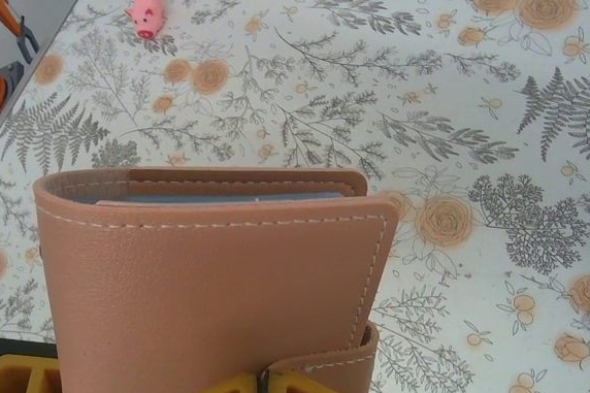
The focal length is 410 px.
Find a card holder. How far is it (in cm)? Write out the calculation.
Location: (175, 298)
Opposite edges: (52, 313), (383, 267)
Apparent size = sqrt((383 - 52)**2 + (313 - 267)**2) = 334 px
True size ~ 7.1 cm
Distance from the camera = focal length * true size / apparent size = 410 * 7.1 / 334 = 8.7 cm
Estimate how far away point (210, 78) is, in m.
0.40
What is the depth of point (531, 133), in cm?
30.5
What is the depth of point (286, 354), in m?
0.09
